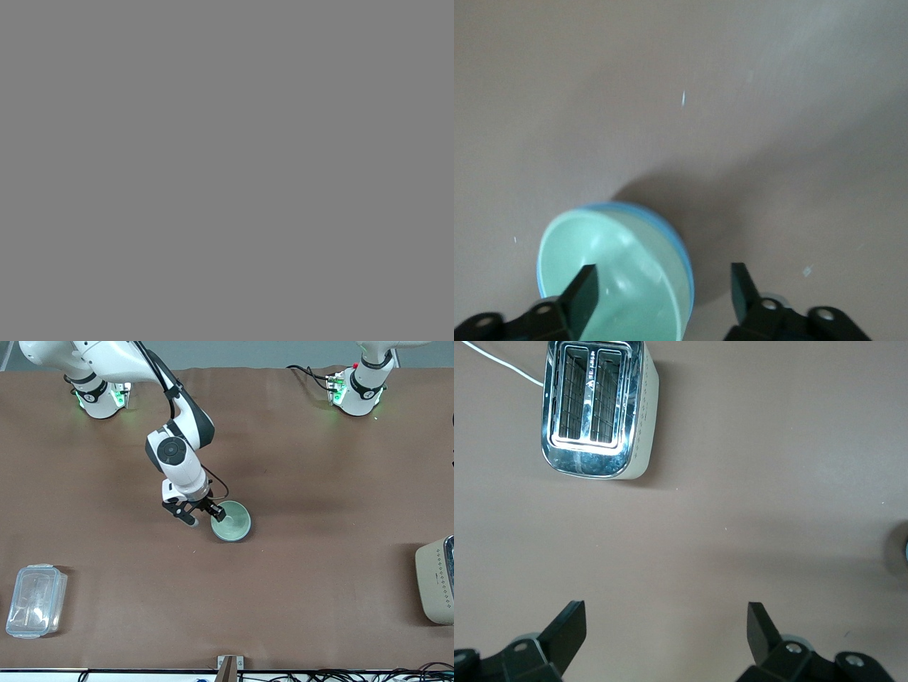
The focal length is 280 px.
depth of the spot at 794,259
Give it in mm. Leave out the unit. 239
depth of the green bowl at pixel 617,279
Give it in mm. Leave out the unit. 230
depth of the spot at 572,112
Give it in mm. Leave out the unit. 255
depth of the spot at 855,222
Give it in mm. Leave out the unit. 225
depth of the spot at 560,291
Give it in mm. Leave out the unit. 213
depth of the spot at 597,80
Give it in mm. Leave out the unit. 248
